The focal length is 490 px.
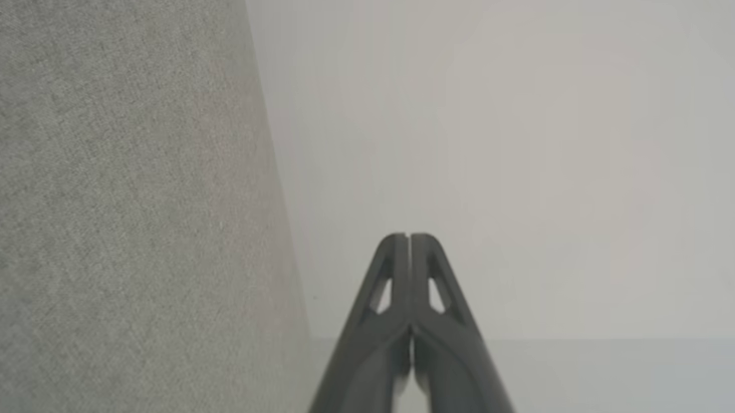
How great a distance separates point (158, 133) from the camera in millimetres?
245

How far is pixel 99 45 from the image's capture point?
20.2cm

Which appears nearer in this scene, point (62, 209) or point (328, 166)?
point (62, 209)

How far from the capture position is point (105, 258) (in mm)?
211

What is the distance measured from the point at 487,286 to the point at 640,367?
279 millimetres

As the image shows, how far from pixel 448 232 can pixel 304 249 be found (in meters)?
0.22

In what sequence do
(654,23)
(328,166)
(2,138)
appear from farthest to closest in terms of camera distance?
(328,166) → (654,23) → (2,138)

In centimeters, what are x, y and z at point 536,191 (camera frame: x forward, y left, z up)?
(62.1, -21.8, 2.0)

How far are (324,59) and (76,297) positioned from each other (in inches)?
17.55

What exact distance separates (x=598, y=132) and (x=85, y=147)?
1.765 ft

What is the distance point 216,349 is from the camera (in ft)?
1.02

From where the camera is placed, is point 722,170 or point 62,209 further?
point 722,170

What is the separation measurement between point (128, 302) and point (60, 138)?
78 mm

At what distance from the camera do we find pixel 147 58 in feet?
0.76

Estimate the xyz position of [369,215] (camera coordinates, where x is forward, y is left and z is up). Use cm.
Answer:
(70.5, -0.1, -1.0)

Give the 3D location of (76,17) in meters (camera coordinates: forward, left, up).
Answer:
(0.188, 0.110, 0.072)

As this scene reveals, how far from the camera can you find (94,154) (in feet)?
0.66

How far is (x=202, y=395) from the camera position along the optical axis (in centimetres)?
29.7

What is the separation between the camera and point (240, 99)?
0.35m

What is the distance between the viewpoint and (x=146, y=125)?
0.768 feet

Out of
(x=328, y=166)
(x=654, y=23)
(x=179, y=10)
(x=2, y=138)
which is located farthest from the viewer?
(x=328, y=166)

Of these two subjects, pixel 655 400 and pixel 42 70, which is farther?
pixel 655 400

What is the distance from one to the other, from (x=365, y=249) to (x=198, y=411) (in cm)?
45.3
